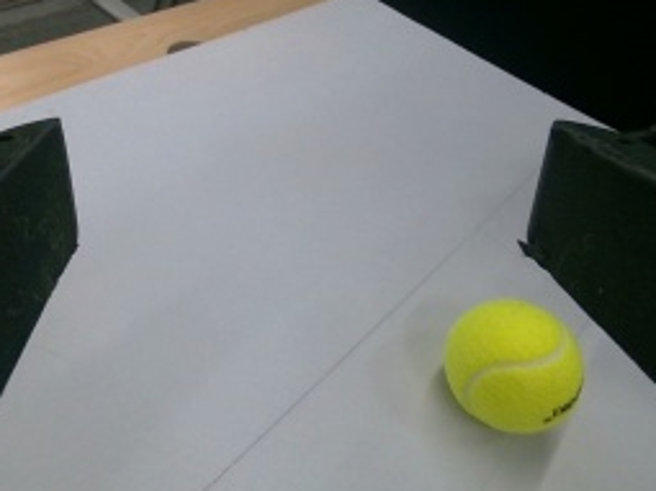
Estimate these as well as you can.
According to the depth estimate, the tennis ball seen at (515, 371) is 26.4 cm from the camera.
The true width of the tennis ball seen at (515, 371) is 6.4 cm.
